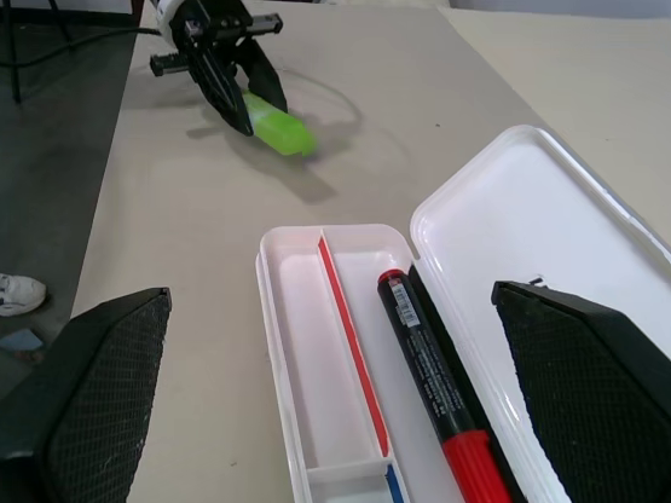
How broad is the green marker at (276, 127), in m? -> It measures about 0.024 m.
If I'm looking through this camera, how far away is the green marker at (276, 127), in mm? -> 317 mm, roughly.
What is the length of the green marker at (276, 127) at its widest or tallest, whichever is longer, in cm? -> around 5.4 cm
